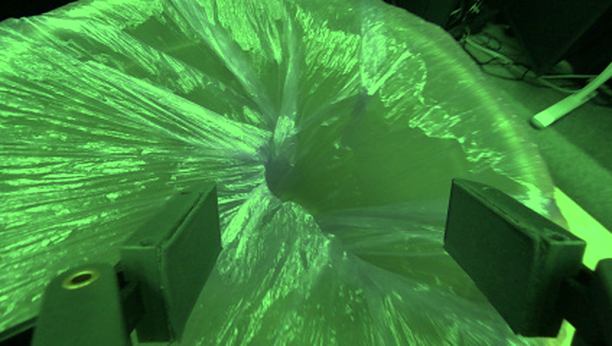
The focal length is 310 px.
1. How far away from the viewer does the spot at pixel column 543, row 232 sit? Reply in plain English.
The camera is 0.2 ft from the spot at pixel column 543, row 232.
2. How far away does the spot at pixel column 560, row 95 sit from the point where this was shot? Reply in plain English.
It's 5.1 ft away.
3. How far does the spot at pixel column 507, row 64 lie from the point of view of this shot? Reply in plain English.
5.3 ft or so.
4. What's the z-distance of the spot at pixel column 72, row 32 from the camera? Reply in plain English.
It's roughly 0.5 ft from the lens.
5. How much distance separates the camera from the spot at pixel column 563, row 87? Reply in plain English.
Looks like 5.1 ft.
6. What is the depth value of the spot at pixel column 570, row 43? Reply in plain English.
Around 4.2 ft.
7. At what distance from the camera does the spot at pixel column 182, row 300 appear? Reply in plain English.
0.2 ft.
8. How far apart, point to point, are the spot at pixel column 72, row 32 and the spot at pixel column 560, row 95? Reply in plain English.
That's roughly 6.6 ft.
